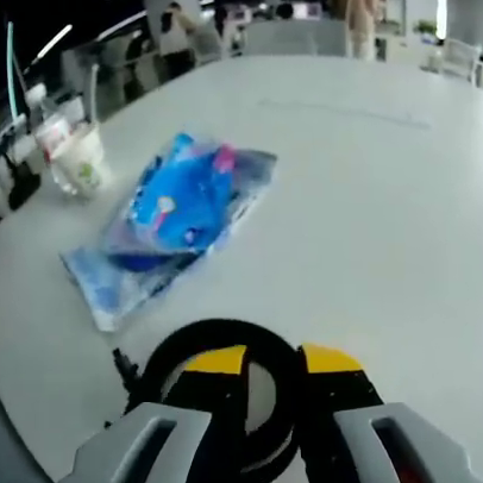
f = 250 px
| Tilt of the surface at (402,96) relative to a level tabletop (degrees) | 0 |
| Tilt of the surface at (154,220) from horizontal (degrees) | 64 |
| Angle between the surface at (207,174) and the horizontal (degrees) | 10 |
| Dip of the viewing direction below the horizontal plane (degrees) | 49 |
